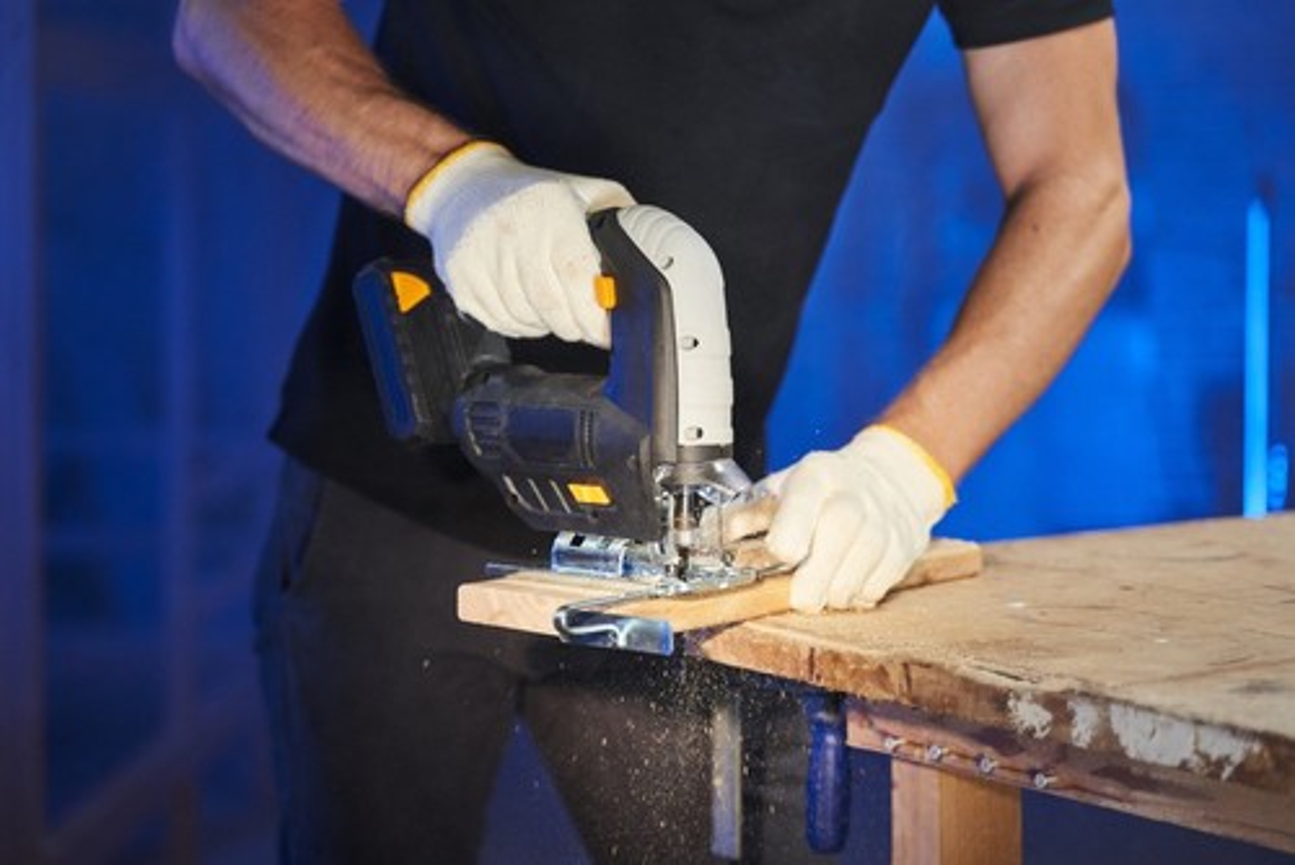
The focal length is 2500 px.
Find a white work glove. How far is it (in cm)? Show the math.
Position in the image: (514, 242)
Endpoints: (436, 167), (609, 332)
Apparent size = √((609 − 436)² + (332 − 167)²) = 239 px
Real size ≈ 12.7 cm
Depth = focal length × real size / apparent size = 2500 × 12.7 / 239 = 132.8 cm
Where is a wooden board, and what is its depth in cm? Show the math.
Position in the image: (682, 612)
Endpoints: (459, 612), (977, 571)
Apparent size = √((977 − 459)² + (612 − 571)²) = 520 px
Real size ≈ 27.1 cm
Depth = focal length × real size / apparent size = 2500 × 27.1 / 520 = 130.3 cm
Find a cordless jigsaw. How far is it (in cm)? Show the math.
Position in the image: (589, 428)
Endpoints: (423, 262), (739, 584)
Apparent size = √((739 − 423)² + (584 − 262)²) = 451 px
Real size ≈ 23.4 cm
Depth = focal length × real size / apparent size = 2500 × 23.4 / 451 = 129.7 cm
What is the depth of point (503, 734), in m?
1.56
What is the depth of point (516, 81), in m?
1.59
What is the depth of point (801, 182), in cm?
163.3
